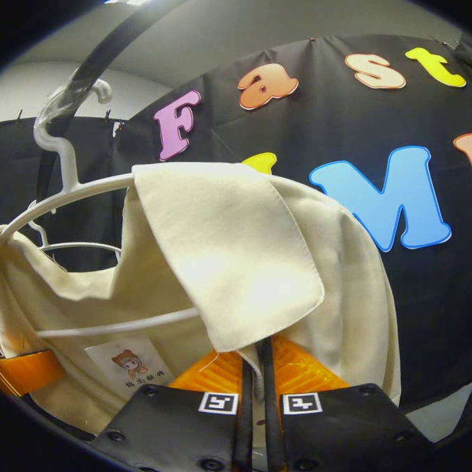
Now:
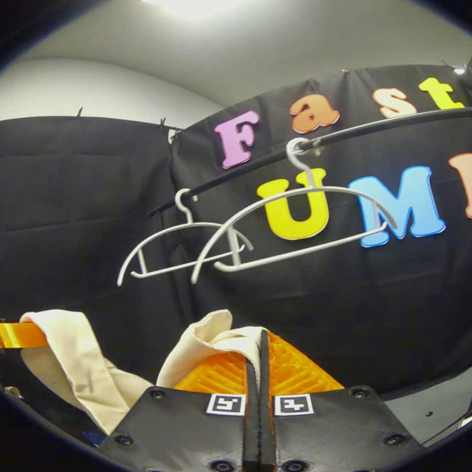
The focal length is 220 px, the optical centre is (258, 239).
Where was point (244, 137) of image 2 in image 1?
[183, 121]
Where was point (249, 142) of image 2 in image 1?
[187, 127]
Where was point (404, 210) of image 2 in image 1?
[393, 209]
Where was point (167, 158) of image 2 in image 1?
[106, 154]
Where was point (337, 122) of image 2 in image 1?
[296, 93]
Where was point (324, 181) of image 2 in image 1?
[275, 169]
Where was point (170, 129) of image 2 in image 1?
[115, 121]
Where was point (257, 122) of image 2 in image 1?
[198, 103]
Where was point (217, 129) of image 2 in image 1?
[156, 115]
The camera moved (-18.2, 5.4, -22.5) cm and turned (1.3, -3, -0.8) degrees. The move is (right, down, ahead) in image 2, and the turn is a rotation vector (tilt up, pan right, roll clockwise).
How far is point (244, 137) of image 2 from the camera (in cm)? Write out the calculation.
In image 1: (183, 121)
Lens distortion: too large to triangulate
Depth ≈ 96.9 cm
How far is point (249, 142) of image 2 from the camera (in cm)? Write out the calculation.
In image 1: (187, 127)
Lens distortion: too large to triangulate
Depth ≈ 96.3 cm
